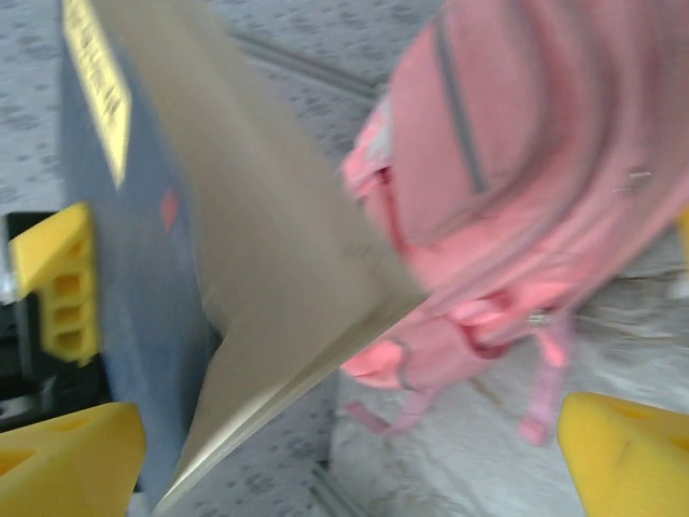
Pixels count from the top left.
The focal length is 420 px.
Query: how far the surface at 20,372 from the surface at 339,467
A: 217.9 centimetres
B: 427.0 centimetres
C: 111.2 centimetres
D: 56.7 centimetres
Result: D: 56.7 centimetres
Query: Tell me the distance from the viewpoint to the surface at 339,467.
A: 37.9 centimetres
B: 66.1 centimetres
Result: B: 66.1 centimetres
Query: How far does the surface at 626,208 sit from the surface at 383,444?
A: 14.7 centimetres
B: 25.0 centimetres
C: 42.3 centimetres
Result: C: 42.3 centimetres
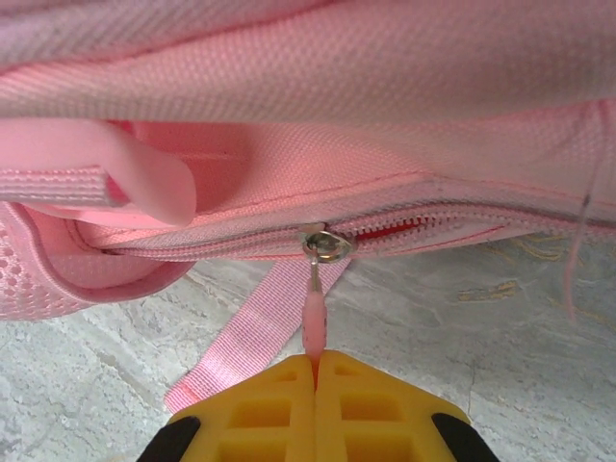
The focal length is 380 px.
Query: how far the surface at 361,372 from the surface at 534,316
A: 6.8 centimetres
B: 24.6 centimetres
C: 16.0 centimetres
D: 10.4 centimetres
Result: D: 10.4 centimetres
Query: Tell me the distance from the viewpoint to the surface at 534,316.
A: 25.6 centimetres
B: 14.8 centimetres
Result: B: 14.8 centimetres
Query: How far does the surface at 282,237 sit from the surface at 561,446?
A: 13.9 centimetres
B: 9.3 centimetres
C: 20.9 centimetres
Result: A: 13.9 centimetres
